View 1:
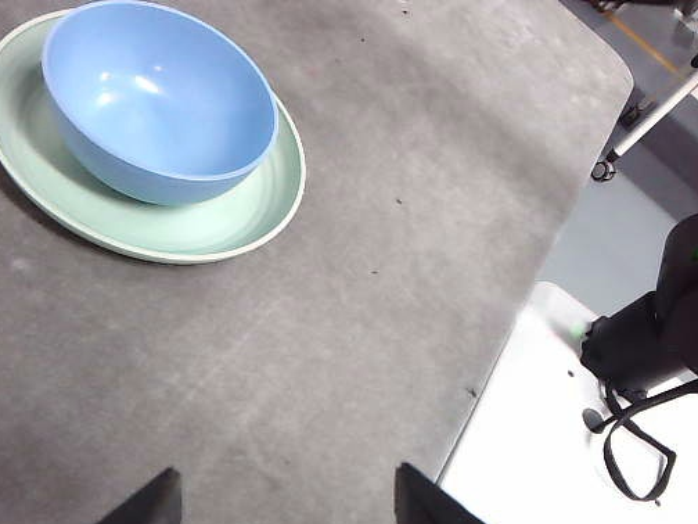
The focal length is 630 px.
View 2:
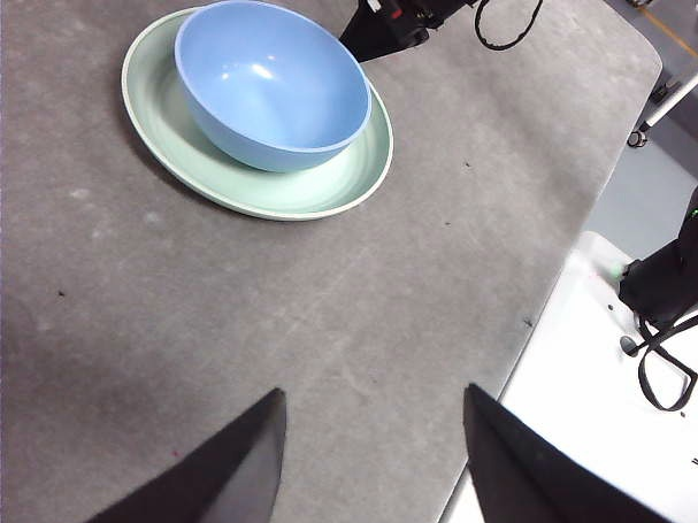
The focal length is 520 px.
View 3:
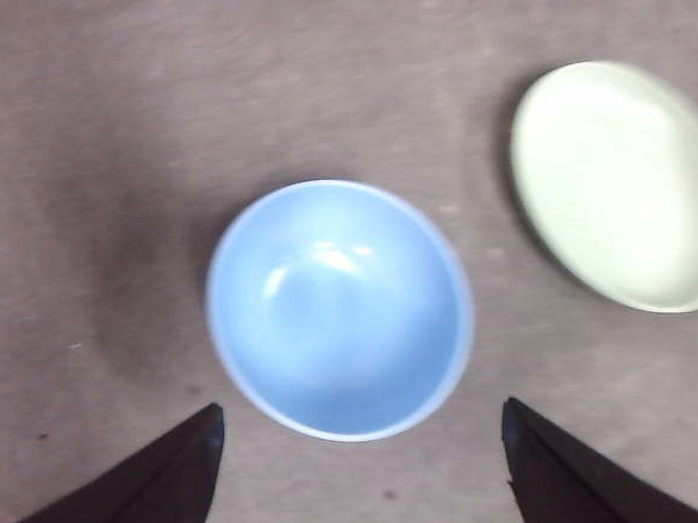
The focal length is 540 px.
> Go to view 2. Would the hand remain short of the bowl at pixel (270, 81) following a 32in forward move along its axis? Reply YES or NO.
NO
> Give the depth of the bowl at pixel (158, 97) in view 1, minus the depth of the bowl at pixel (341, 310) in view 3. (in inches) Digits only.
4.1
